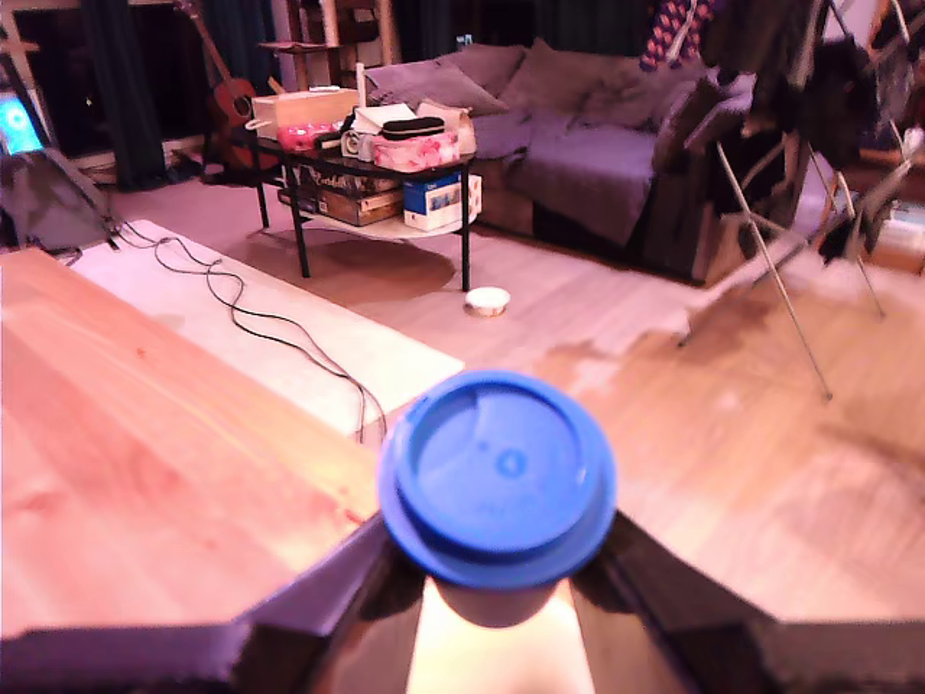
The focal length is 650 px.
[request] What is the distance between the camera and the blue coffee capsule? (in mm)
[reply] From the viewpoint of this photo, the blue coffee capsule is 96 millimetres away.
[request] Give me the width of the blue coffee capsule, please. (in mm)
[reply] For the blue coffee capsule, the width is 36 millimetres.
